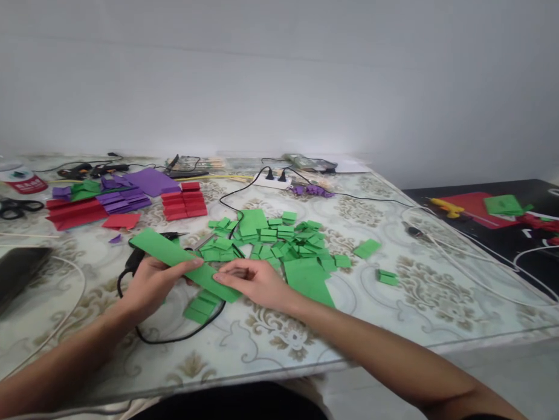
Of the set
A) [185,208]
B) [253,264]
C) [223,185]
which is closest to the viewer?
[253,264]

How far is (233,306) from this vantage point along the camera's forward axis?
0.333 metres

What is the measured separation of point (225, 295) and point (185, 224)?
10.49 inches

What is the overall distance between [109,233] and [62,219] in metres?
0.125

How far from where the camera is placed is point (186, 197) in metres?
0.510

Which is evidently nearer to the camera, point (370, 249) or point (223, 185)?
point (370, 249)

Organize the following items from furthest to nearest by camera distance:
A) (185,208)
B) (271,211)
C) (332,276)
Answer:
1. (271,211)
2. (185,208)
3. (332,276)

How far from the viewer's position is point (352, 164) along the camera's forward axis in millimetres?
874

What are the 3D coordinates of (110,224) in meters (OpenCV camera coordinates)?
(-0.409, 0.046, 0.412)

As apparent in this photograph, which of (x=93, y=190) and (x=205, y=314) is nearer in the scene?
(x=205, y=314)

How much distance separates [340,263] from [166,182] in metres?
0.580

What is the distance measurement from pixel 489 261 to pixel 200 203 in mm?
757

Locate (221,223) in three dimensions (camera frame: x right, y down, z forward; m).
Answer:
(-0.148, 0.045, 0.470)

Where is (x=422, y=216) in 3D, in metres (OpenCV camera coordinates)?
(0.439, 0.027, 0.674)

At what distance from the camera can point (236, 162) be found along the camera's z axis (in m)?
0.800

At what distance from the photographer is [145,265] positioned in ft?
0.853

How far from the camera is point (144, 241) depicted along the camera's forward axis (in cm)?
26.7

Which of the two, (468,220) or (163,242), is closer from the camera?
(163,242)

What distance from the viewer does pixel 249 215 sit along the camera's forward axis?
1.707ft

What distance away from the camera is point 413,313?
400mm

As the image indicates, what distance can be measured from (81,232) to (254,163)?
650mm

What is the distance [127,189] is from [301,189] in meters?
0.524

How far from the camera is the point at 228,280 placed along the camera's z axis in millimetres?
285
